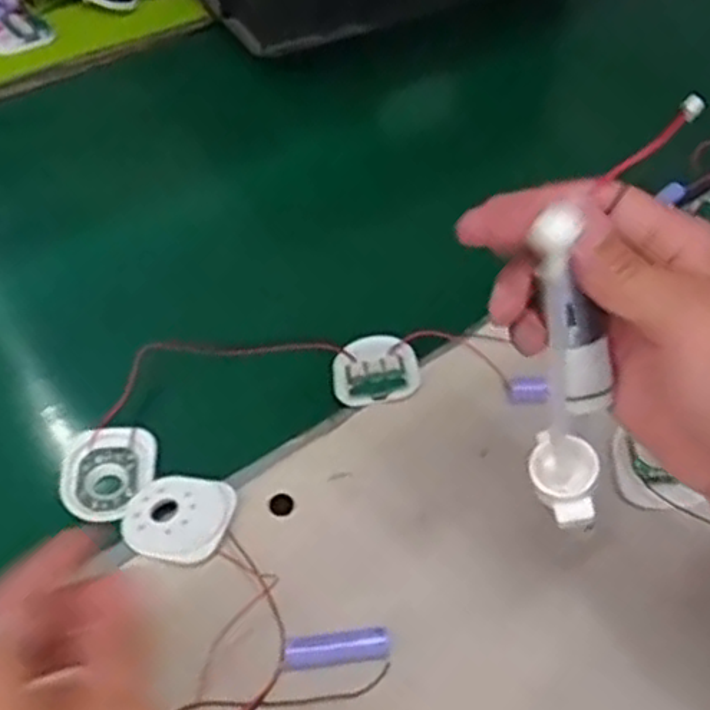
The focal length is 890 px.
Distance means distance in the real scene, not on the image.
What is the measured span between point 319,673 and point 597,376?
19.3 cm

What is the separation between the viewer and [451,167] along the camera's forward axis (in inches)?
39.44

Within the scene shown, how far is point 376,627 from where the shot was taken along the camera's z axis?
425 mm

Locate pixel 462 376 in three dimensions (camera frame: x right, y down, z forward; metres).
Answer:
(0.065, 0.013, 0.531)

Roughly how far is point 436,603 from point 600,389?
148 mm

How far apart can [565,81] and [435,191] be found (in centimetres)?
18.6

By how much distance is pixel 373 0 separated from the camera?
0.773 metres

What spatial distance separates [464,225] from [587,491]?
4.51 inches

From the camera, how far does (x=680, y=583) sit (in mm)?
447

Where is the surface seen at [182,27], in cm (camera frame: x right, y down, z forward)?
(-14.9, -28.3, 77.9)

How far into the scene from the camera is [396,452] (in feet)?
1.602

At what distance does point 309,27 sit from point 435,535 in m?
0.496

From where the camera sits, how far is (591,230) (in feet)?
1.048

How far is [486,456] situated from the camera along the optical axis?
0.496 metres

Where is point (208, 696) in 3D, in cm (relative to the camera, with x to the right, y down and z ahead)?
(-6.7, 15.7, 40.6)

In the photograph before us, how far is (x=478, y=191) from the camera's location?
1021 mm

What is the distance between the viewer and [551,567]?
0.442 metres
